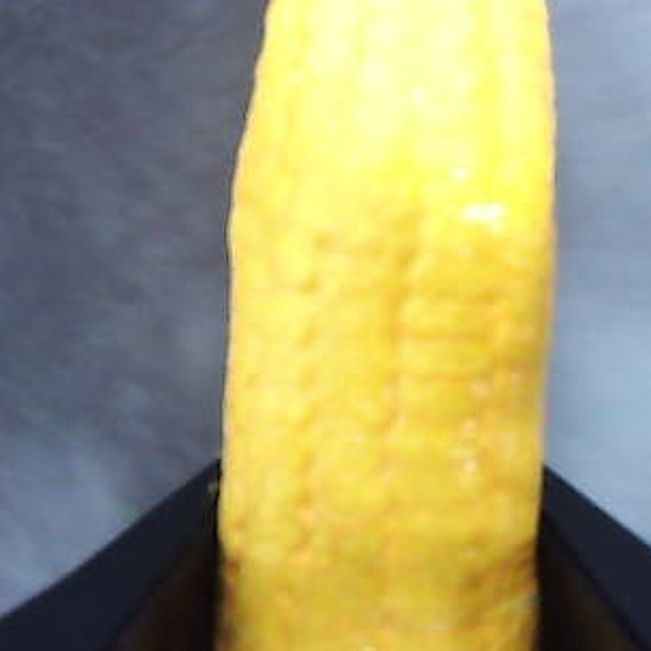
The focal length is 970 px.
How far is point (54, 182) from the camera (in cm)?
14.3
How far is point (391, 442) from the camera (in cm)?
9.6
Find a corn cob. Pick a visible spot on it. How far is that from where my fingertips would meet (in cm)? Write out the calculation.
Where the fingertips would meet: pixel (371, 485), depth ≈ 13.3 cm
Corn cob: pixel (389, 312), depth ≈ 9.7 cm
Forward = object depth - fingertip depth = 9.7 - 13.3 = -3.6 cm
Right of the fingertips ≈ 0.2 cm
Down from the fingertips ≈ -2.5 cm
Distance = √(forward² + right² + down²) = √((-3.6)² + 0.2² + (-2.5)²) = 4.4 cm
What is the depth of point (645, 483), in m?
0.159
